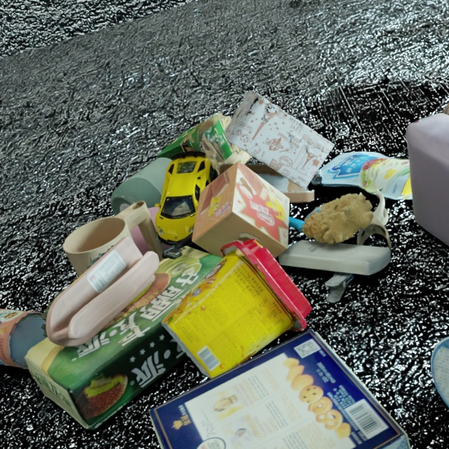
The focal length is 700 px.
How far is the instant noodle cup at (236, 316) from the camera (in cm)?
73.0
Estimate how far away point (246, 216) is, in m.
0.840
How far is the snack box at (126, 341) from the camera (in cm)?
79.8
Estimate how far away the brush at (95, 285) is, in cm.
75.9
